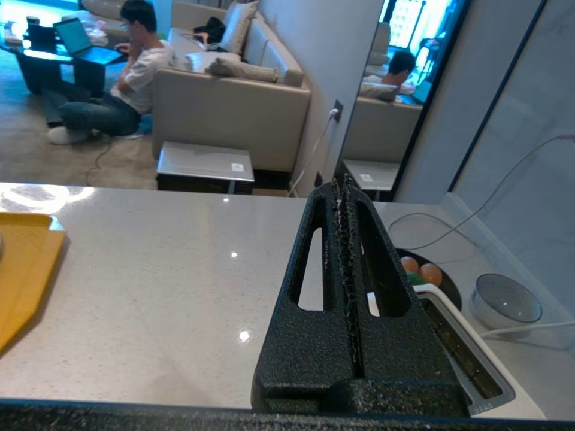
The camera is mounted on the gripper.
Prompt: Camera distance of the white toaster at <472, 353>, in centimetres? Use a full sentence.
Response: From where the picture was taken, the white toaster at <472, 353> is about 42.0 cm away.

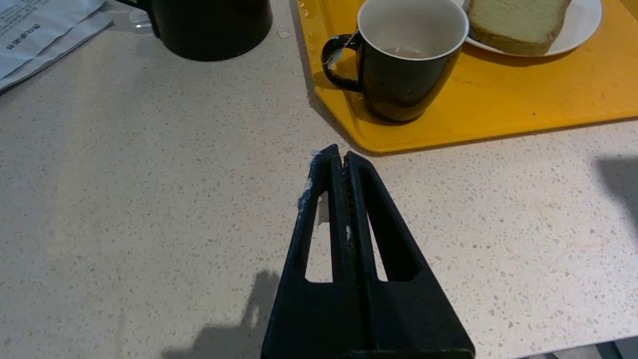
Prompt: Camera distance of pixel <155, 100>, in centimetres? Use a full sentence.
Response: From where the picture was taken, pixel <155, 100> is about 40.5 cm away.

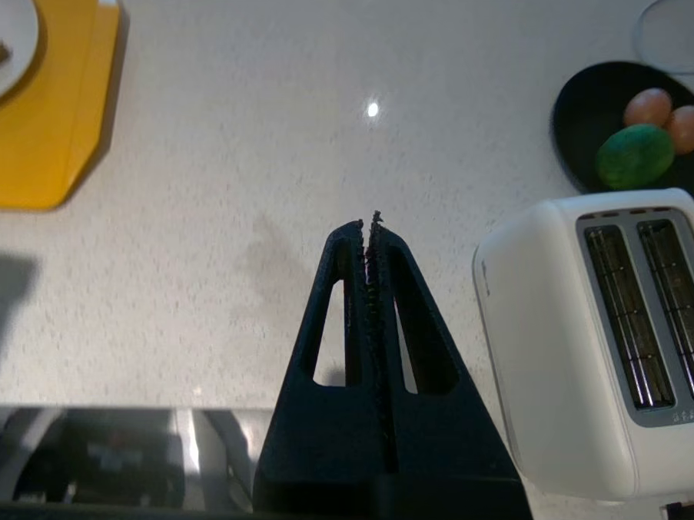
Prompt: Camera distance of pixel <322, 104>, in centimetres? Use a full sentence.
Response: From where the picture was taken, pixel <322, 104> is about 56.0 cm away.

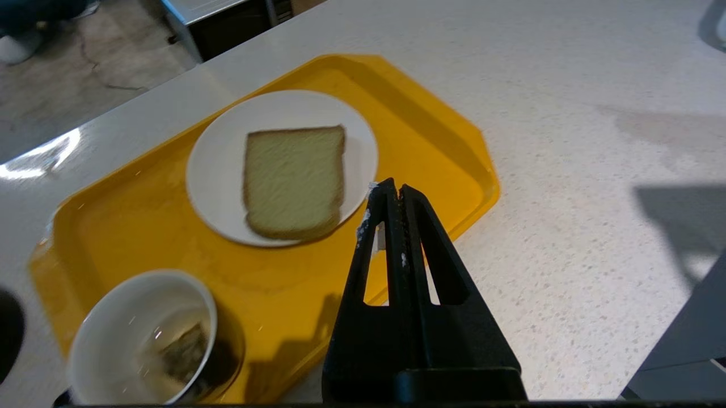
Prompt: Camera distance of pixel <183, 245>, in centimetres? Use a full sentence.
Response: From where the picture was taken, pixel <183, 245> is about 36.7 cm away.

